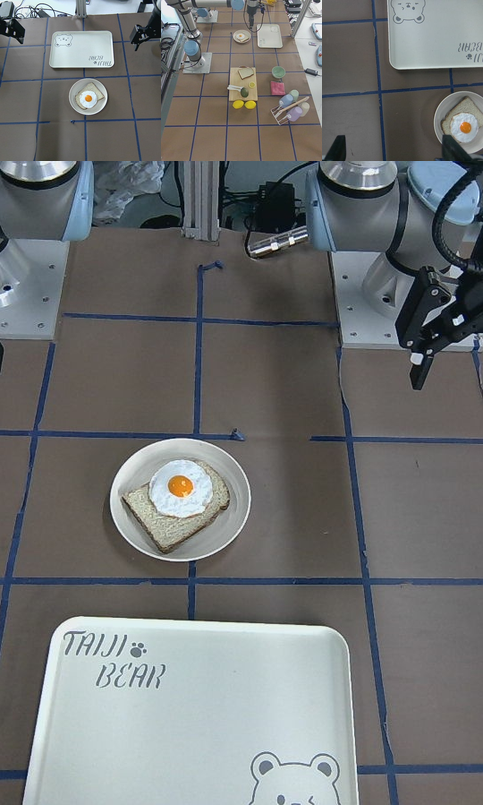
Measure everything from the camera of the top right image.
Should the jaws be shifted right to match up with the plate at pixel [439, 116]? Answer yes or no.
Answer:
yes
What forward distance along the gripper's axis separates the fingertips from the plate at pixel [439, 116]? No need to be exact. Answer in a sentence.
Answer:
The approach-axis offset between the TCP and the plate at pixel [439, 116] is 35 cm.
